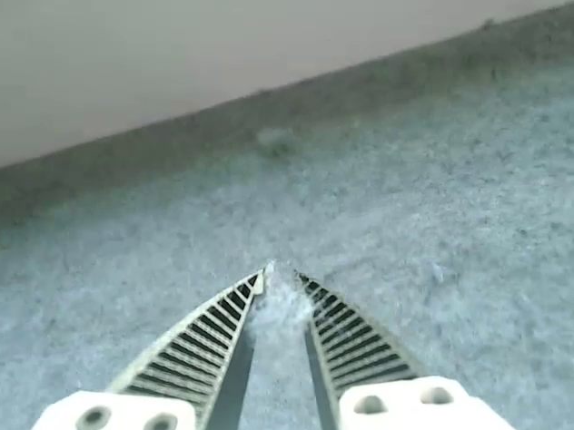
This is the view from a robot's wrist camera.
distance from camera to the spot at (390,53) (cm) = 47.9
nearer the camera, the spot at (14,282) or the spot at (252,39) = spot at (14,282)
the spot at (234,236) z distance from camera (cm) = 34.6
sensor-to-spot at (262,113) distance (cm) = 46.6
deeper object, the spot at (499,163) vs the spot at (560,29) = spot at (560,29)
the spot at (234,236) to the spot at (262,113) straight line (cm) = 18.0
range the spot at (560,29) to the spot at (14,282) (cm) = 59.9
